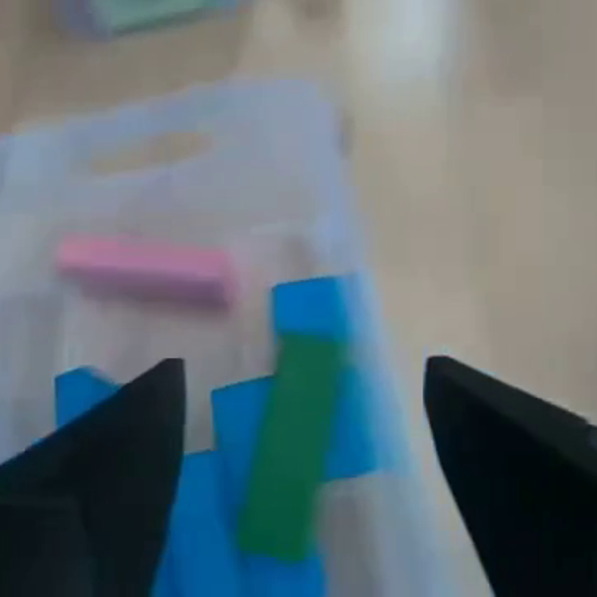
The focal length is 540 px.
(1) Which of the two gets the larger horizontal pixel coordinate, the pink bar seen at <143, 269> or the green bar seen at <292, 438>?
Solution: The green bar.
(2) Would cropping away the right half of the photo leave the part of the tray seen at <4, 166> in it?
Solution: Yes.
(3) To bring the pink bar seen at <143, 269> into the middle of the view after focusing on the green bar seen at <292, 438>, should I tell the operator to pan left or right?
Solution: Left.
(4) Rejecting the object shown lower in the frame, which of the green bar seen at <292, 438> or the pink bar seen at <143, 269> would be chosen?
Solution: The pink bar.
